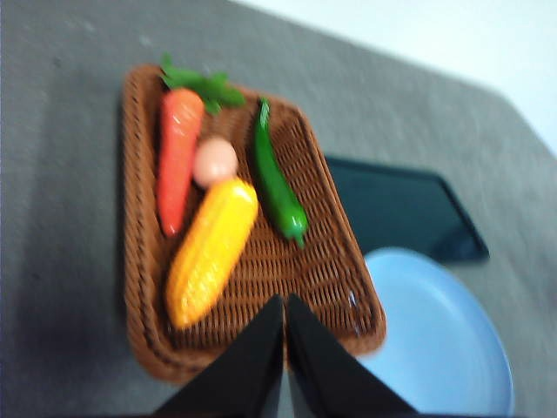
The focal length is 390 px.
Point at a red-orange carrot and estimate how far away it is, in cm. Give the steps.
Position in the image: (183, 104)
Endpoints: (160, 161), (193, 163)
Apparent size = √((193 - 160)² + (163 - 161)²) = 33 px
True size ≈ 2.9 cm
Distance from the camera = focal length · true size / apparent size = 390 · 2.9 / 33 = 34.3 cm
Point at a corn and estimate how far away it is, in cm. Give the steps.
Position in the image: (207, 256)
Endpoints: (173, 325), (244, 182)
Apparent size = √((244 - 173)² + (325 - 182)²) = 160 px
True size ≈ 13.2 cm
Distance from the camera = focal length · true size / apparent size = 390 · 13.2 / 160 = 32.2 cm
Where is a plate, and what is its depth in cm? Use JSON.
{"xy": [441, 357], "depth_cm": 41.2}
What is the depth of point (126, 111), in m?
0.335
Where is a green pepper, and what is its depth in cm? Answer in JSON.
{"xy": [283, 208], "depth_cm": 37.9}
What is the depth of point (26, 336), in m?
0.262
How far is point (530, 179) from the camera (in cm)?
81.5
